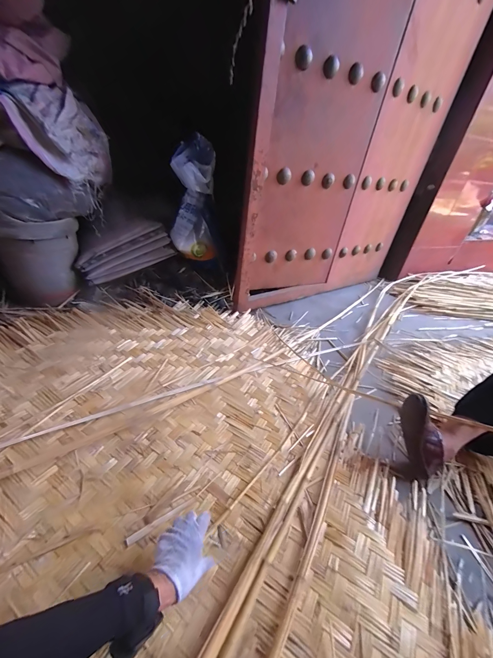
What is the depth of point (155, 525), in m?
0.572
